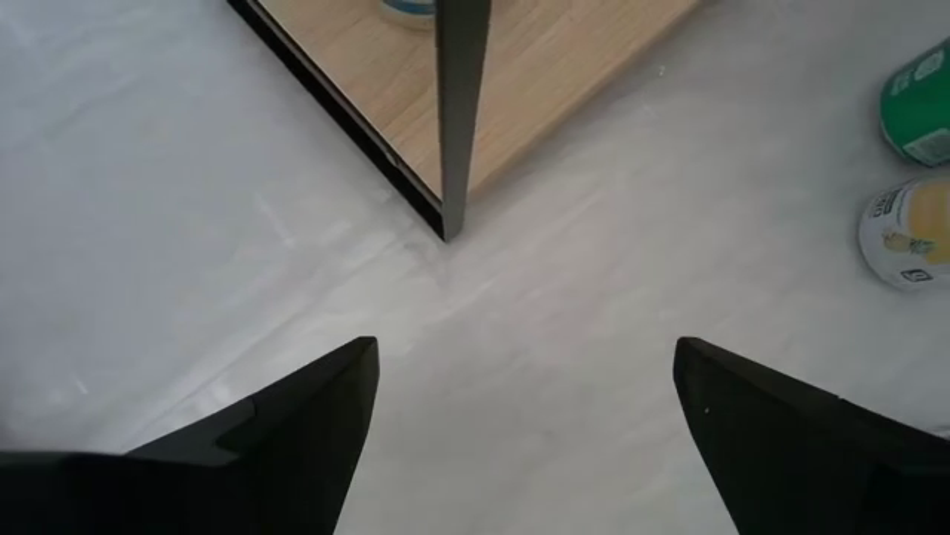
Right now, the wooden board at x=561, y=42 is 16 centimetres from the gripper tips.
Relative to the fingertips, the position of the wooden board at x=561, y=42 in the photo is higher.
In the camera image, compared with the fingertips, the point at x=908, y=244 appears higher.
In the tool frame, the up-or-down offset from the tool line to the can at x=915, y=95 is 6 centimetres up.
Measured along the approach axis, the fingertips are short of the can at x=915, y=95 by 16 centimetres.
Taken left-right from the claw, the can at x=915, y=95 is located 21 centimetres right.
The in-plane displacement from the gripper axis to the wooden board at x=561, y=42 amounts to 3 centimetres right and 8 centimetres up.
